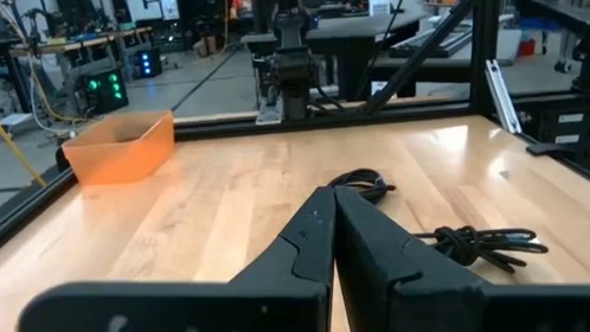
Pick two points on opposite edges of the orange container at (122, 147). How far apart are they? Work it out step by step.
Real size ≈ 17.9 cm
Edge pixels: (64, 153), (173, 143)
Apparent size = √((173 - 64)² + (153 - 143)²) = 109 px
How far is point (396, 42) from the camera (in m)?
1.17
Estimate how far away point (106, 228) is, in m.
0.47
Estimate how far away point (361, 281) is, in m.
0.08
